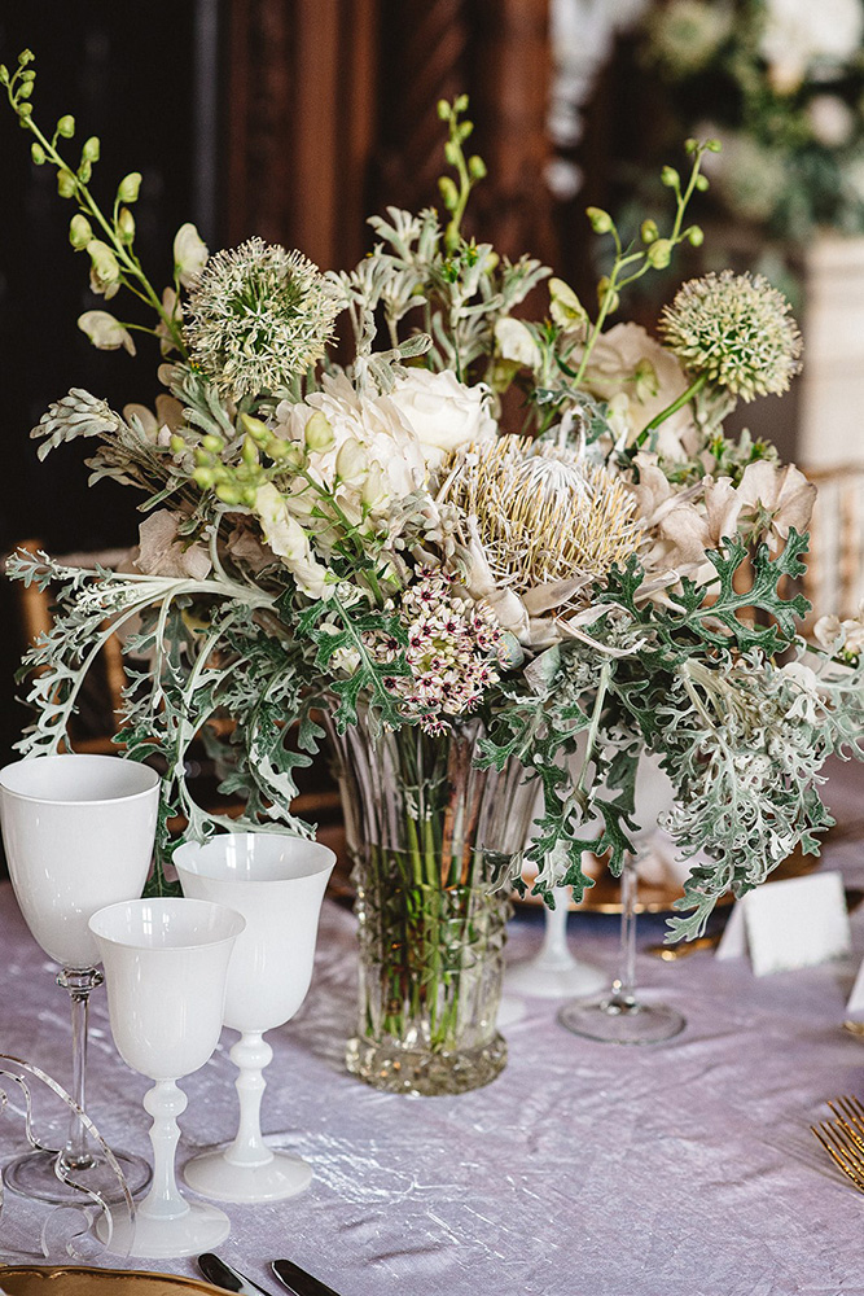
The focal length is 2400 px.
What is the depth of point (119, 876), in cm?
124.1
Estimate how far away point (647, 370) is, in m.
1.46
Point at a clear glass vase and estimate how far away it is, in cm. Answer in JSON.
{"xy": [430, 902], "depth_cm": 136.8}
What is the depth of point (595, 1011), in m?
1.49
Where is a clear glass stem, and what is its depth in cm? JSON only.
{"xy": [78, 1090], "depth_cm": 127.8}
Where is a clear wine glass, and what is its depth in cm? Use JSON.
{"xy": [623, 994], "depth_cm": 149.2}
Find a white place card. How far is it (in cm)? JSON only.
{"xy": [789, 924], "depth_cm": 156.5}
